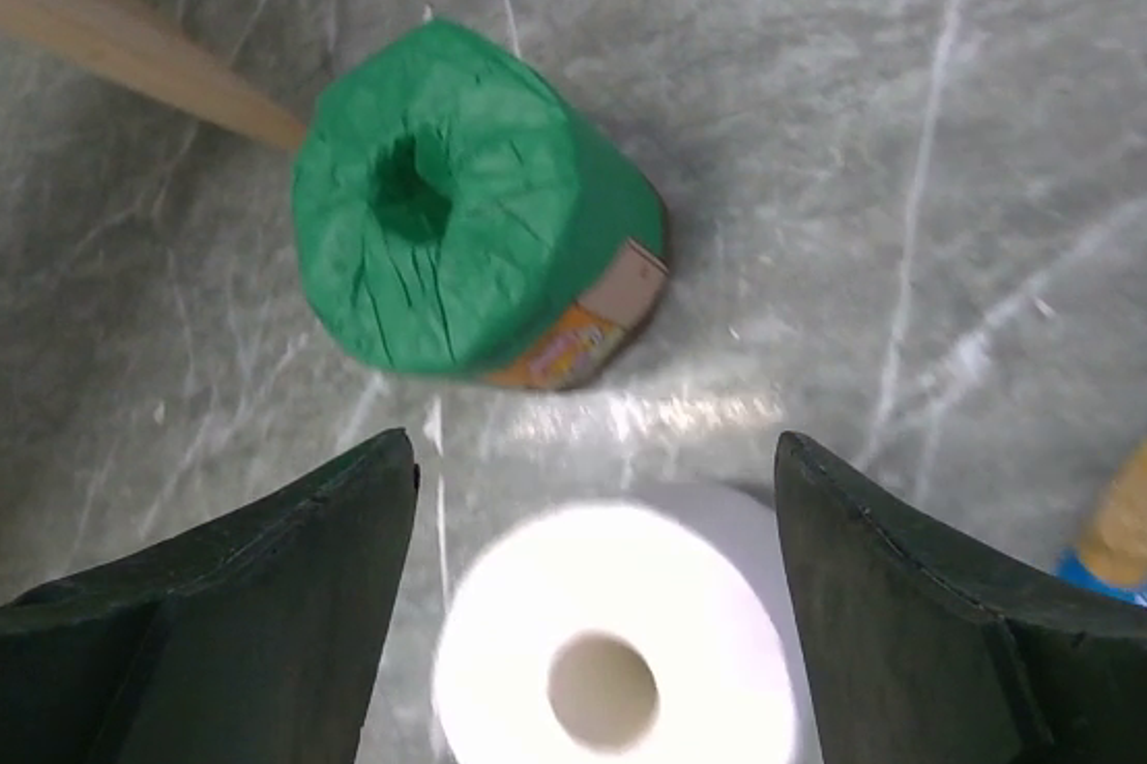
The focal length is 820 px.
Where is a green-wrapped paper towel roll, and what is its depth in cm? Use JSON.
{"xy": [483, 241], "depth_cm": 25.3}
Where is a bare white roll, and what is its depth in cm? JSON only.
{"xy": [615, 707], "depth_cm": 24.2}
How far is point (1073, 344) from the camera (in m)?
0.29
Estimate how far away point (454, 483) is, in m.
0.38
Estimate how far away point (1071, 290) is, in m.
0.29
